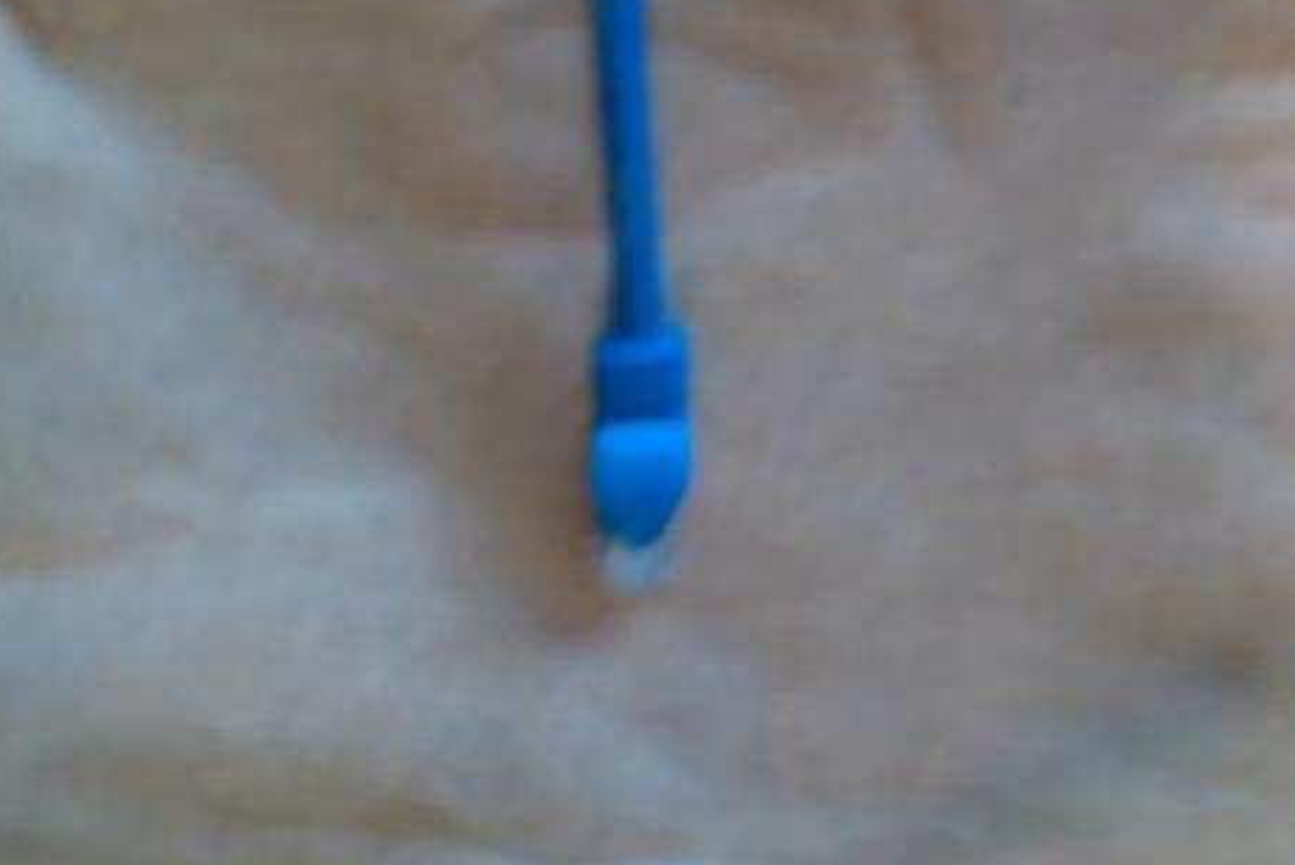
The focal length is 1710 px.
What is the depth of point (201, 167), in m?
0.221
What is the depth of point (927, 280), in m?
0.238
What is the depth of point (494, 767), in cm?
25.0
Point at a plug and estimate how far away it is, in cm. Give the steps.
Pixel: (643, 455)
Edges: (592, 456), (691, 456)
Size in the image = 691 - 592 = 99 px
True size ~ 1.4 cm
Depth = focal length * true size / size in the image = 1710 * 1.4 / 99 = 24.2 cm
